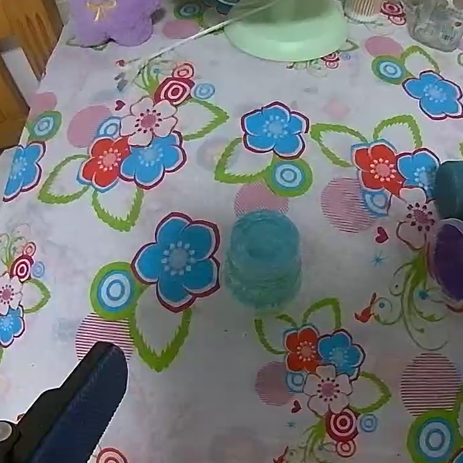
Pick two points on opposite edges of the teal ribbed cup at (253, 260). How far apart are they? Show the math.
Actual size ≈ 5.5 cm
Opposite edges: (225, 260), (301, 260)
Size in pixels = 301 - 225 = 76 px
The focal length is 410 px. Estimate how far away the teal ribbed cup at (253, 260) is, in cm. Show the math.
Depth = focal length * actual size / size in pixels = 410 * 5.5 / 76 = 29.7 cm
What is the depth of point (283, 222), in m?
0.303
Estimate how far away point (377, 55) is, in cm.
52.3
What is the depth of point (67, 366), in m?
0.313
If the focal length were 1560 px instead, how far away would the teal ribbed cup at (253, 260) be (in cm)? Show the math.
Depth = focal length * actual size / size in pixels = 1560 * 5.5 / 76 = 112.9 cm
